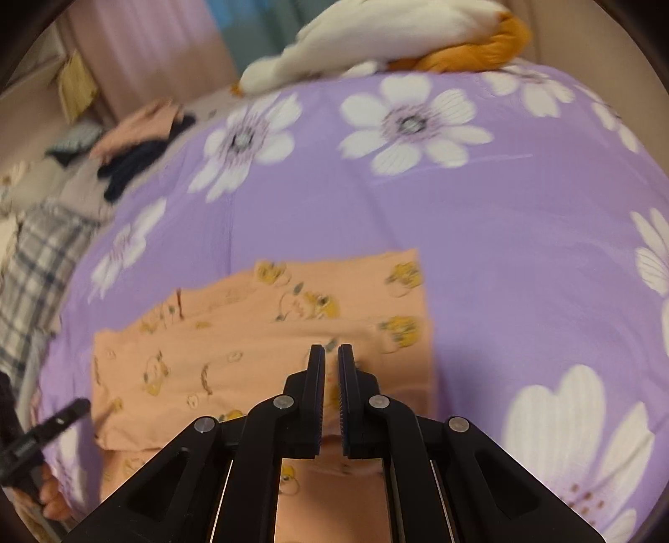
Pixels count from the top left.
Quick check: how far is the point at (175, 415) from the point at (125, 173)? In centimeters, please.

67.0 centimeters

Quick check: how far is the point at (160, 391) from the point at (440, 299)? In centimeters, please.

24.9 centimeters

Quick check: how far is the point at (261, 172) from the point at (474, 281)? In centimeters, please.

32.4 centimeters

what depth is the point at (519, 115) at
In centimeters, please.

27.3 centimeters

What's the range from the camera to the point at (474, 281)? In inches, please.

6.7 inches

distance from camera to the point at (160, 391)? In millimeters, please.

184 millimeters

